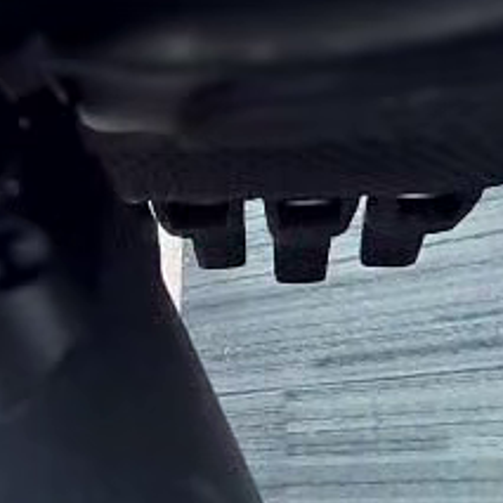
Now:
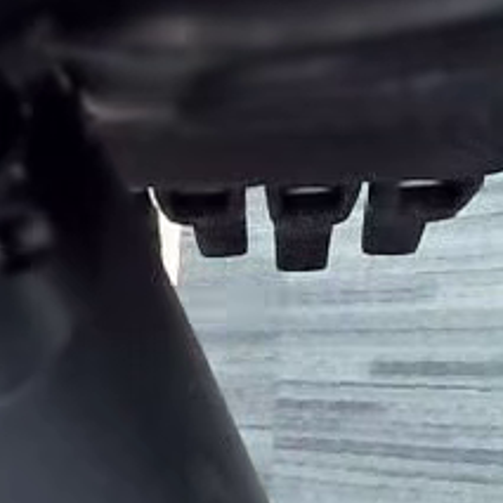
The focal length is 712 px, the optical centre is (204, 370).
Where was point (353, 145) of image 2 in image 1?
on the gripper
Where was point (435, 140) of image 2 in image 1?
on the gripper
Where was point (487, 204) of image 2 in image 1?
[489, 356]
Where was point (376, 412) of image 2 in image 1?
out of view
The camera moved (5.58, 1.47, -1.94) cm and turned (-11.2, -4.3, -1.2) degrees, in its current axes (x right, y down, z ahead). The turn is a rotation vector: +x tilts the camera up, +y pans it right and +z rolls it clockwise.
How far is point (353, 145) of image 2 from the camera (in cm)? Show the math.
Match in image 1: it moves with the camera, so can't triangulate
Estimated depth: about 6.2 cm
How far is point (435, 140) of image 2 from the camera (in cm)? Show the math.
Match in image 1: it moves with the camera, so can't triangulate
Estimated depth: about 6.2 cm
